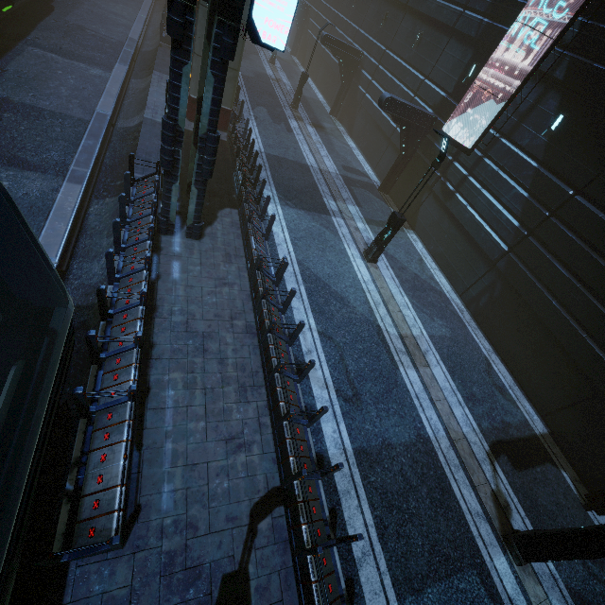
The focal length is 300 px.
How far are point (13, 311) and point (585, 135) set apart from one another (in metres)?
17.4

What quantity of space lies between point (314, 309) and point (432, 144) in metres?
13.2

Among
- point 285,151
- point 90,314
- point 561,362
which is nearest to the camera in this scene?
point 90,314

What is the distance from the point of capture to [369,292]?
1252cm

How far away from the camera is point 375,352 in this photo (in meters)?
10.5

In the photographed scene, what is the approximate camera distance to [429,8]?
59.0 feet

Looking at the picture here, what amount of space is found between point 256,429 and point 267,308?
3.16 m

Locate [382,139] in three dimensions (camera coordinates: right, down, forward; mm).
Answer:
(5677, -11590, 21500)

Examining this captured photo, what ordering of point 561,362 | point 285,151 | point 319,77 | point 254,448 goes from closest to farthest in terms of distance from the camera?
1. point 254,448
2. point 561,362
3. point 285,151
4. point 319,77

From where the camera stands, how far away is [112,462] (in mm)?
5375

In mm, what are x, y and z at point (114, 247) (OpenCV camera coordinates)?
(-5404, -1592, 8711)

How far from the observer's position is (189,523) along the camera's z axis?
574 centimetres

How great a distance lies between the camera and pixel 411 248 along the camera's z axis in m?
16.6

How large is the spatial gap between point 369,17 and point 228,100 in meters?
17.3

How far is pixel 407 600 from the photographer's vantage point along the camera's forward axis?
6277 millimetres

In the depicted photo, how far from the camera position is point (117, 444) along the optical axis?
5.54 metres

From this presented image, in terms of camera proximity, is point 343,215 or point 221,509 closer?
point 221,509

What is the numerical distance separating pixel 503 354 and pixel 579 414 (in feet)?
10.3

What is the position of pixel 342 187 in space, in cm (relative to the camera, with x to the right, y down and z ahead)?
(242, -691, 1819)

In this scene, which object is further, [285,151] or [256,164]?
[285,151]

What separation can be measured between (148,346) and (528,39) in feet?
61.8

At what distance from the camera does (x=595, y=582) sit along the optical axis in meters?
8.12

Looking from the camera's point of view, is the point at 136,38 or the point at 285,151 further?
the point at 136,38
